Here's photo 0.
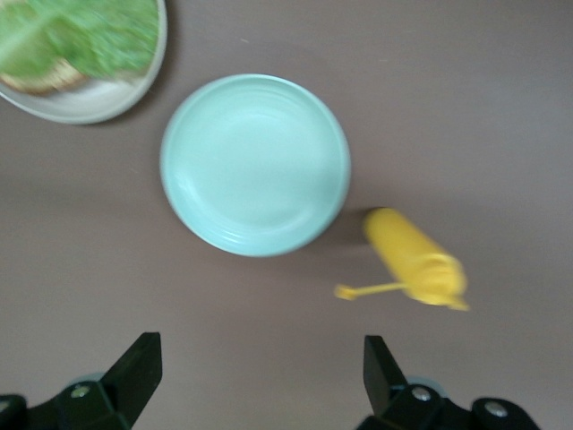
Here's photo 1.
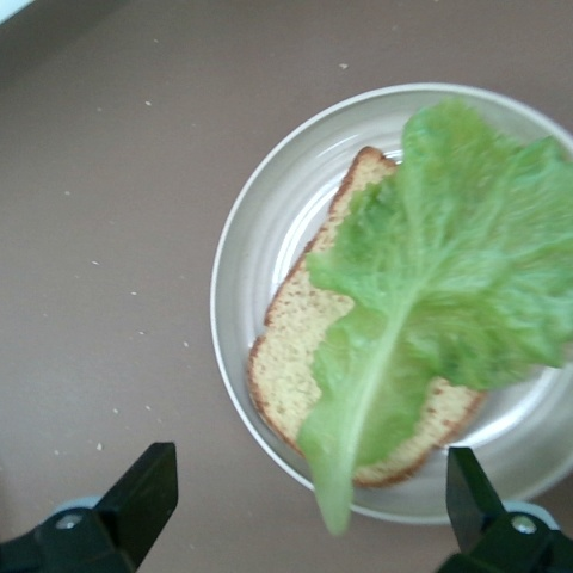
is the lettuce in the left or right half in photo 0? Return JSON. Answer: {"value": "left"}
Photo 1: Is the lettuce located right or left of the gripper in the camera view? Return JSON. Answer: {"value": "right"}
